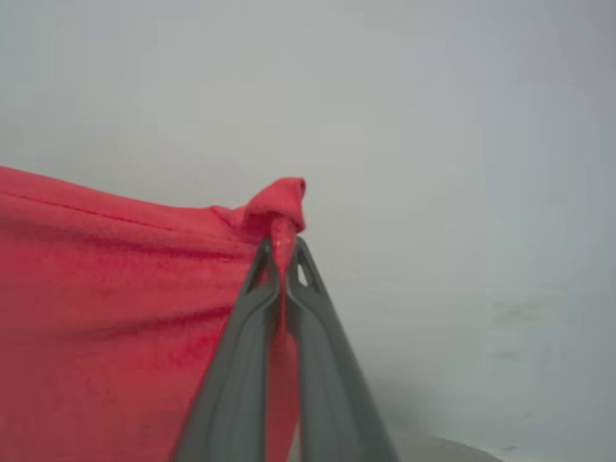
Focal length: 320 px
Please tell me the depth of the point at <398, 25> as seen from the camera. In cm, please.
About 34.3 centimeters from the camera.

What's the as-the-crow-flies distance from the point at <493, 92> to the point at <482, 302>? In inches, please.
Best guess: 11.3 inches.

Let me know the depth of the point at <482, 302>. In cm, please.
47.3 centimeters, roughly.

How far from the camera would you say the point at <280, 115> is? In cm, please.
Its depth is about 36.0 centimeters.

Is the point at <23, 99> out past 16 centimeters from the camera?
Yep

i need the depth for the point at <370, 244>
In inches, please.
17.1 inches.

